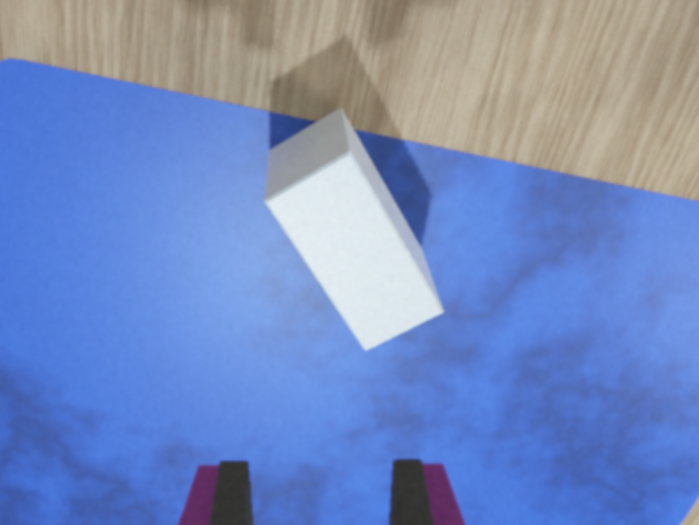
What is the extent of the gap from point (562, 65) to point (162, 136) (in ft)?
0.44

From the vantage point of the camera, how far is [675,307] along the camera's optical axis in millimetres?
287

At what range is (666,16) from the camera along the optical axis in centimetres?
23.8

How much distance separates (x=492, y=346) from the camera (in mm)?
290

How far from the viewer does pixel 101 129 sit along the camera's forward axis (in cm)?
24.0

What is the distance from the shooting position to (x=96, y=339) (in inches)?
10.87

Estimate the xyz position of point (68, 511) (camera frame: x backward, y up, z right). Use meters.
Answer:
(-0.316, -0.115, -0.130)

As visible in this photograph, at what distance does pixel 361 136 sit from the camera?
0.813ft

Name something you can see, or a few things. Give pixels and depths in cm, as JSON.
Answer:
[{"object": "box", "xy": [349, 231], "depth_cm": 21.1}]

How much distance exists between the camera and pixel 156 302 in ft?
0.89

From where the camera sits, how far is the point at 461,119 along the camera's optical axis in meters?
0.25

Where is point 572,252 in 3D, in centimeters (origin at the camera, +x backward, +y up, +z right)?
(-27.3, 0.4, 8.3)
